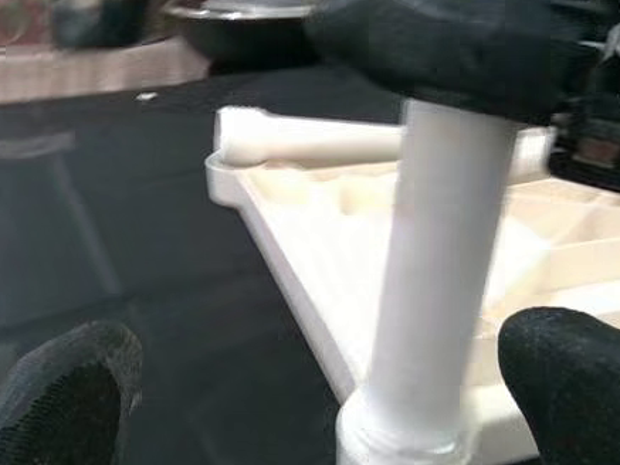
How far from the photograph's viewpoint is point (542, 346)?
91mm

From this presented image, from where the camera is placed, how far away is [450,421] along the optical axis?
0.212 metres

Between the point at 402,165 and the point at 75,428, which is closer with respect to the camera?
the point at 75,428

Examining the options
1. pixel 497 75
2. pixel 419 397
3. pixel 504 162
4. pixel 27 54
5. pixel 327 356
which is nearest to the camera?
pixel 497 75

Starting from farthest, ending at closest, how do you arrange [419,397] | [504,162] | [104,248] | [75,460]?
[104,248] > [419,397] > [504,162] > [75,460]

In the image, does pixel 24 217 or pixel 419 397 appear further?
pixel 24 217

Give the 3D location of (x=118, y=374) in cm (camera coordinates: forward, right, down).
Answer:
(8.7, -3.0, 2.2)

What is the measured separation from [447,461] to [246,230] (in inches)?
10.98

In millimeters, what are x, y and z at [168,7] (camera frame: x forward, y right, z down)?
(951, -232, -366)

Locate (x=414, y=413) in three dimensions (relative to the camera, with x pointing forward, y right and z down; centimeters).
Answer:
(20.9, 3.8, 6.6)

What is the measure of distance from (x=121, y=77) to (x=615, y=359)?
114.0cm

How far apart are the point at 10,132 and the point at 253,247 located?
1.212ft

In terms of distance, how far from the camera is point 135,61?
1.101 metres

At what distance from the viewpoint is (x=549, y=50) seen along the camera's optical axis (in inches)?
5.33

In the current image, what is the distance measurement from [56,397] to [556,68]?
12.5cm

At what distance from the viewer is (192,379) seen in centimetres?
30.7

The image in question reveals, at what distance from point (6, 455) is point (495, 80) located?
128 millimetres

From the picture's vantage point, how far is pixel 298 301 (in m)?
0.350

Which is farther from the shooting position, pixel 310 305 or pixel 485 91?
pixel 310 305

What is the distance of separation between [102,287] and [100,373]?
0.319m

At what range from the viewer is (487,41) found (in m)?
0.138

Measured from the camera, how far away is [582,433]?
80 millimetres

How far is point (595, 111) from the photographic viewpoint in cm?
14.1
